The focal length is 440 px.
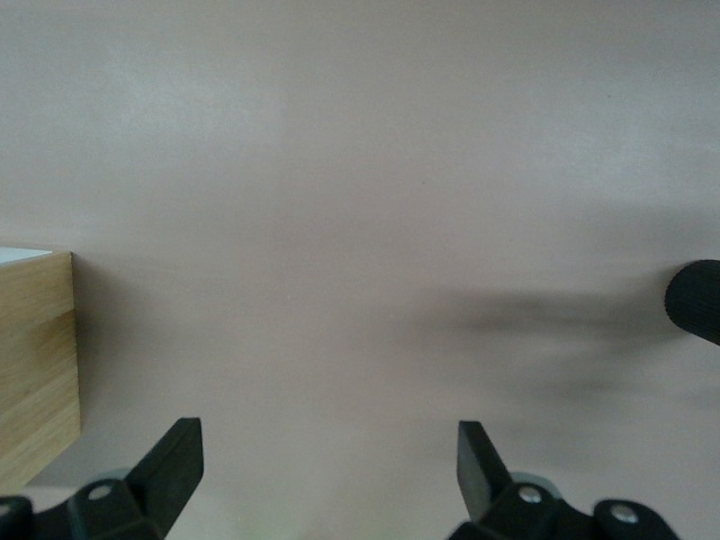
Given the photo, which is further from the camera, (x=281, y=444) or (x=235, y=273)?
(x=281, y=444)

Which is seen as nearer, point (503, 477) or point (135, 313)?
point (503, 477)

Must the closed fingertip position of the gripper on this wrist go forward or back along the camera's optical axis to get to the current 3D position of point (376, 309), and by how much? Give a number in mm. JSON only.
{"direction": "forward", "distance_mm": 384}

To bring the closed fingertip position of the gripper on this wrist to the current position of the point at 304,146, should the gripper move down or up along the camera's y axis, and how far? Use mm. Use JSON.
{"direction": "up", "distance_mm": 207}

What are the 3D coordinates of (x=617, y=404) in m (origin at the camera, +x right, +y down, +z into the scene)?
(0.335, 0.175, 0.569)

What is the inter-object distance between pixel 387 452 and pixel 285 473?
14.3 centimetres

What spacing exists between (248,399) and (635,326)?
0.508 m

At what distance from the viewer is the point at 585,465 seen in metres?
0.586

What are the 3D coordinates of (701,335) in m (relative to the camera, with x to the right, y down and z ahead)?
(0.384, 0.073, 0.488)

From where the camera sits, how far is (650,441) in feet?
1.898

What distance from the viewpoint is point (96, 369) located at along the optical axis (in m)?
0.565

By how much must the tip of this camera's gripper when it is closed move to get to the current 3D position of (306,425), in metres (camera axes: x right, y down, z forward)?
(-0.064, 0.145, 0.414)

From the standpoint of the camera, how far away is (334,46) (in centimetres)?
49.0

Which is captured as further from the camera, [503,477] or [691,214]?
[691,214]

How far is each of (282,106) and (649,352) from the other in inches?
21.72

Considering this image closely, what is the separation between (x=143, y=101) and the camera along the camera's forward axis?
502mm

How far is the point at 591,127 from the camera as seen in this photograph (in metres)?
0.505

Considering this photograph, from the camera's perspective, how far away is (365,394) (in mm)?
569

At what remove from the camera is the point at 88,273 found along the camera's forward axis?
1.777ft

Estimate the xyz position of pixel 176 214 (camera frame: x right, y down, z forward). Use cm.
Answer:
(-22.7, -7.0, 52.7)

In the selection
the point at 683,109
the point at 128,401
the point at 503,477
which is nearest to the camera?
the point at 503,477

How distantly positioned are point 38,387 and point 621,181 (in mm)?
722

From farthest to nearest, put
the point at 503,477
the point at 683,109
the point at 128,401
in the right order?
the point at 128,401 > the point at 683,109 > the point at 503,477

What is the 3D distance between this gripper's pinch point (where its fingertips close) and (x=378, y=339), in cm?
39.3

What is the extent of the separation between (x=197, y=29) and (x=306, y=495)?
0.603m

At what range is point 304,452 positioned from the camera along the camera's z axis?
0.586 meters

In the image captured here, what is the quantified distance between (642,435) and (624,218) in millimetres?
295
